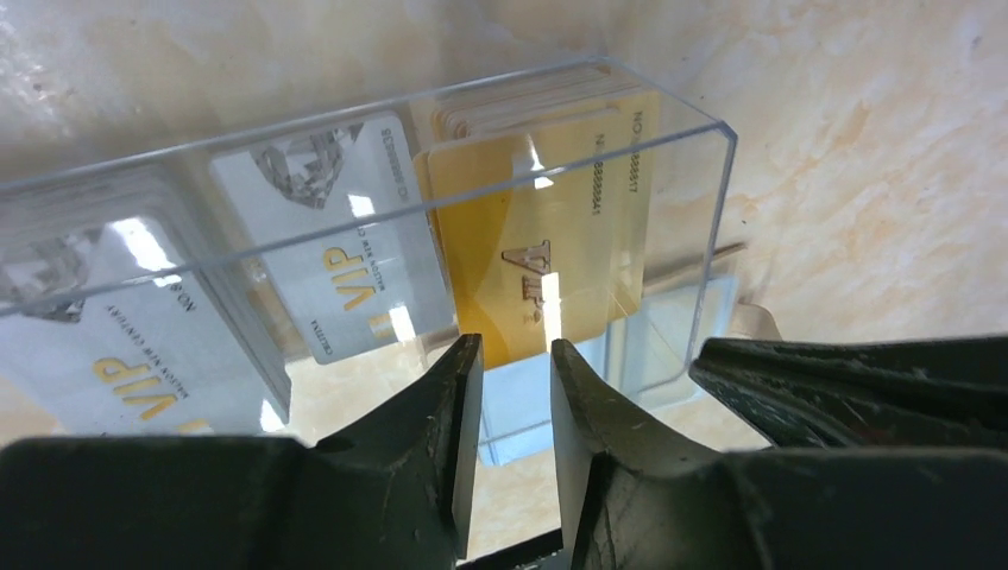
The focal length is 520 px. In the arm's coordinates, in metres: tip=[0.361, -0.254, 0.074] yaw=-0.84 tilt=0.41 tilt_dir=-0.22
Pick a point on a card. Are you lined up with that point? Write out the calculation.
Card: at (358, 279)
Where the gripper would land: (492, 311)
Offset right in the picture ≈ -0.039 m
Offset up in the picture ≈ 0.000 m
Picture right, in the arm's axes = (cos(yaw), sin(yaw)) = (cos(-0.84), sin(-0.84)) = (0.667, -0.745)
Picture up, in the arm's axes = (-sin(yaw), cos(yaw)) = (0.745, 0.667)
Move = offset right × picture right + offset up × picture up = -0.039 × (0.667, -0.745) + 0.000 × (0.745, 0.667) = (-0.026, 0.029) m
Goal = tip + move = (0.361, -0.254) + (-0.026, 0.029) = (0.335, -0.225) m
Length of the move = √((-0.026)² + 0.029²) = 0.039 m
Lined up (within 0.02 m)? 0.039 ≥ 0.02, so no
